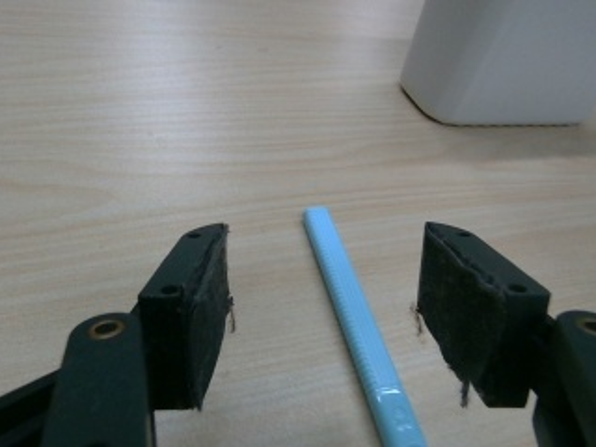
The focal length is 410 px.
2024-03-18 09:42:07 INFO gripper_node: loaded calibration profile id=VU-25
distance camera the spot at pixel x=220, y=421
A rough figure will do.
It's 113 millimetres away.
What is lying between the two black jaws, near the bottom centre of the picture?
A thin blue stick
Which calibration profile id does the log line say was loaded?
The log line says profile VU-25 was loaded.
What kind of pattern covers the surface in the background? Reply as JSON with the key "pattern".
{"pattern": "wood grain"}
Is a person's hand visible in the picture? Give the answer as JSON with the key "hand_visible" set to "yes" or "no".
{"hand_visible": "no"}
